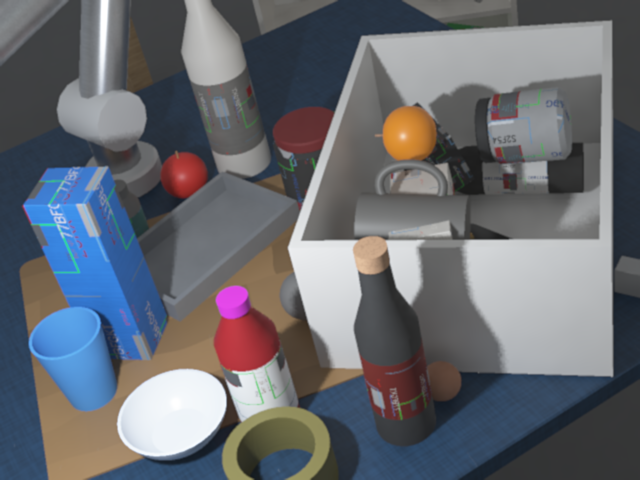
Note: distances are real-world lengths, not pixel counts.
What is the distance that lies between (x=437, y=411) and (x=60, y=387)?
398mm

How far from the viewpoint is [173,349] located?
1167mm

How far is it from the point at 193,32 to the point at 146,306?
0.36 meters

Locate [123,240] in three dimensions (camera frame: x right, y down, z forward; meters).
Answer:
(-0.209, 0.001, 1.096)

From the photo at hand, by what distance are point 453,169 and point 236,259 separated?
28.0 cm

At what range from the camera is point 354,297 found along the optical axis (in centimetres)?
102.2

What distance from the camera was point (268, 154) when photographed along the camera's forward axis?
1415 mm

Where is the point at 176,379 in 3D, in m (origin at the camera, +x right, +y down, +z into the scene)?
(-0.152, 0.147, 1.091)

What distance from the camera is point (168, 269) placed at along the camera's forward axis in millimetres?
1274

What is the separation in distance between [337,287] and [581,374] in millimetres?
258

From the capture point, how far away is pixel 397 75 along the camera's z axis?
1.30 m

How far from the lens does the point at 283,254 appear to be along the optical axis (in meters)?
1.26

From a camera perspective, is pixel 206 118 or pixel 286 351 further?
pixel 206 118

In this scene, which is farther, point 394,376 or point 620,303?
point 620,303

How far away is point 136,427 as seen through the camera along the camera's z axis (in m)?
1.06

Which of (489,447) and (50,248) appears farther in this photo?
(50,248)

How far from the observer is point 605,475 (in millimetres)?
1960
